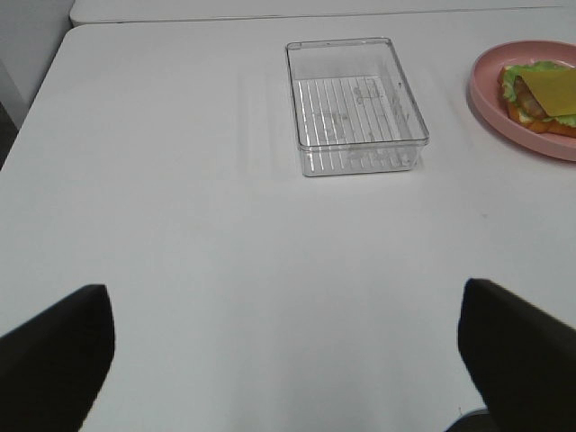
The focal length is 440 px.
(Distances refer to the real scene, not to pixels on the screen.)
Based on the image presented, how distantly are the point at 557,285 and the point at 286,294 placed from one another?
0.24m

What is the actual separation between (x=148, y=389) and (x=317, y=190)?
9.50 inches

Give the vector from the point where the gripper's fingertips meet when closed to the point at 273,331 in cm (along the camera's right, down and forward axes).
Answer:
(-1.1, 8.0, 24.6)

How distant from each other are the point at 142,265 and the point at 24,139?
241 millimetres

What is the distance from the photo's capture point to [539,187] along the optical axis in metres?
0.47

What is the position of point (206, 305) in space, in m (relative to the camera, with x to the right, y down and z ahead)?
(-0.069, 0.094, 0.383)

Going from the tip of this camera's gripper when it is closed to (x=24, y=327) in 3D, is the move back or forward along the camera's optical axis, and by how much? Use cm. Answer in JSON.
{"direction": "back", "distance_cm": 2.8}

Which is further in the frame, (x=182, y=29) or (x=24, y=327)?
(x=182, y=29)

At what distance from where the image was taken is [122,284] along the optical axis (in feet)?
1.30

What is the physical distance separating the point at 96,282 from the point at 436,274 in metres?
0.30

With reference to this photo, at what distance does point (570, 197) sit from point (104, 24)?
664 mm

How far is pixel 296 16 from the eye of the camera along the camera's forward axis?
695 mm

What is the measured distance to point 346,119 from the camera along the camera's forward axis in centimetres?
54.0

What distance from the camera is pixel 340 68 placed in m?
0.58

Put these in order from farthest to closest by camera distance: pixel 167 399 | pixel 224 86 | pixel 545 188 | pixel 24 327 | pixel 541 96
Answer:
1. pixel 224 86
2. pixel 541 96
3. pixel 545 188
4. pixel 167 399
5. pixel 24 327

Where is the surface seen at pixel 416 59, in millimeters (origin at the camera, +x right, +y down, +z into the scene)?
(180, -188, 618)

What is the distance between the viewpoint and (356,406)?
329 mm

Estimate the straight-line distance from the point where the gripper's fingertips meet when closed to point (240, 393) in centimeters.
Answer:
24.7

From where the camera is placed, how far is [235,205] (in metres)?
0.46

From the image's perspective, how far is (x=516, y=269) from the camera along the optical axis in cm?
40.4

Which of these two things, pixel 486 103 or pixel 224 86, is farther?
pixel 224 86

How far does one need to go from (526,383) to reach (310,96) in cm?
50.3

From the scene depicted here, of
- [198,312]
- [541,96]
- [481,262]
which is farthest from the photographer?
[541,96]

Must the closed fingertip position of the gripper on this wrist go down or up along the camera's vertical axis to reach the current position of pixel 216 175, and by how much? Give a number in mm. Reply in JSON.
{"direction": "up", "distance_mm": 54}

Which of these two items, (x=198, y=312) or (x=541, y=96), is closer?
(x=198, y=312)

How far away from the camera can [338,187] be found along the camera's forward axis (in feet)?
1.54

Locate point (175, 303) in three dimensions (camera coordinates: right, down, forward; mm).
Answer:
(-96, 93, 385)
